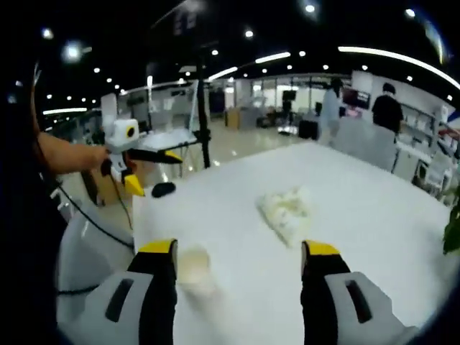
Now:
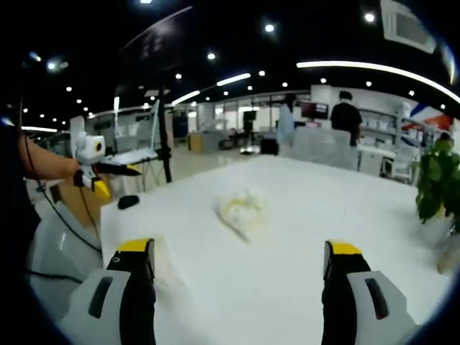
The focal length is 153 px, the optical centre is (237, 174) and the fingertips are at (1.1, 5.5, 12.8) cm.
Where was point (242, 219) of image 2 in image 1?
[288, 224]
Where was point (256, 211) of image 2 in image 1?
[302, 216]
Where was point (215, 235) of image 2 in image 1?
[257, 235]
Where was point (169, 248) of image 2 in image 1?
[206, 247]
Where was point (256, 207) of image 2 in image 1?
[302, 212]
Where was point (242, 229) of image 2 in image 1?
[287, 235]
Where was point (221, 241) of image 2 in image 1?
[263, 245]
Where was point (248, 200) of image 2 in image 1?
[295, 204]
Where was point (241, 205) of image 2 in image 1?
[287, 209]
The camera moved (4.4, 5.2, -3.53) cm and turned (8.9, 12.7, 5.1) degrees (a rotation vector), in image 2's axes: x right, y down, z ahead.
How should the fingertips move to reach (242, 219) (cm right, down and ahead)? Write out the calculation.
In image 1: (288, 224)
Lens distortion: too large to triangulate
Depth by eye ≈ 33.3 cm
Right of the camera ≈ 1.1 cm
Down from the camera ≈ 10.0 cm
Offset = (right, down, depth) - fingertips = (1.1, 10.0, 33.3) - (1.1, 5.5, 12.8) = (0.0, 4.5, 20.5) cm
Between the fingers? no
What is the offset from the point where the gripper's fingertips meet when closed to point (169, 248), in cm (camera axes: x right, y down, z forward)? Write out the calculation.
In image 1: (206, 247)
Lens distortion: too large to triangulate
Depth by eye ≈ 29.8 cm
Right of the camera ≈ -15.8 cm
Down from the camera ≈ 17.0 cm
Offset = (right, down, depth) - fingertips = (-15.8, 17.0, 29.8) - (1.1, 5.5, 12.8) = (-16.9, 11.5, 17.0) cm
Between the fingers? no
